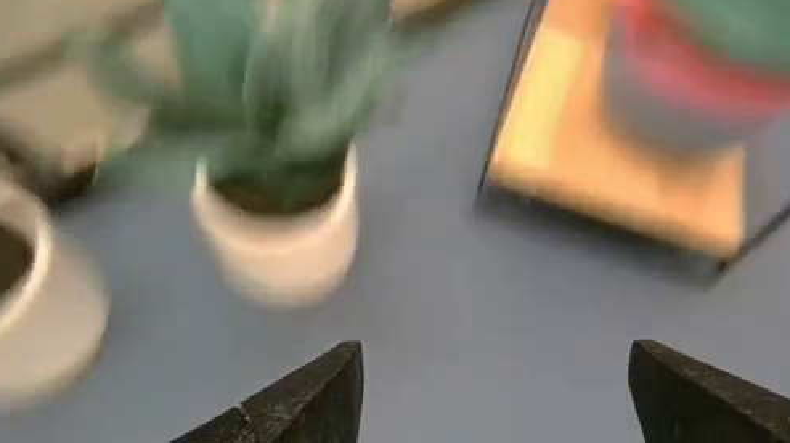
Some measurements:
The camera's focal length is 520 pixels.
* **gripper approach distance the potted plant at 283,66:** 7 inches
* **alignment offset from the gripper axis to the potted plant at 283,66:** 4 inches left and 3 inches up
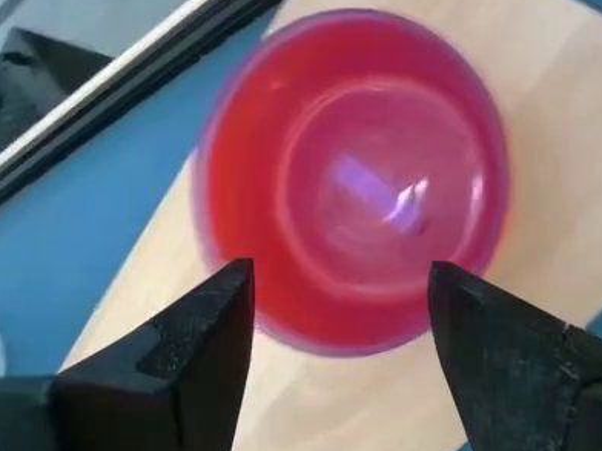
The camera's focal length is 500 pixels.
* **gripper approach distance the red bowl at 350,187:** 4 inches
